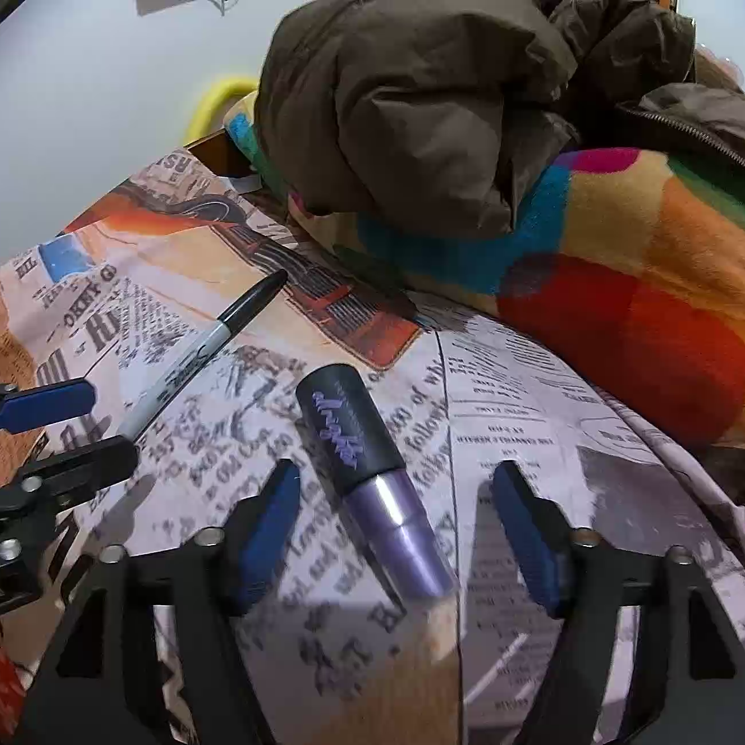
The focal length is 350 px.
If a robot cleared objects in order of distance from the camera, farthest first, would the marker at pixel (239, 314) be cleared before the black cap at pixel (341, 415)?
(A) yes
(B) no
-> A
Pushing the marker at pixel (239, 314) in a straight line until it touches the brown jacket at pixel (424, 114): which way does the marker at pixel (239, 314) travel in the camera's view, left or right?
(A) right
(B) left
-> A
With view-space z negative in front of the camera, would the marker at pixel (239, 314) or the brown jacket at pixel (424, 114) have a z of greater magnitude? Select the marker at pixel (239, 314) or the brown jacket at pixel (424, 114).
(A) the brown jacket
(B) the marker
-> B
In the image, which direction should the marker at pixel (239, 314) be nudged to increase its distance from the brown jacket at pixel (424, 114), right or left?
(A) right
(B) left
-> B
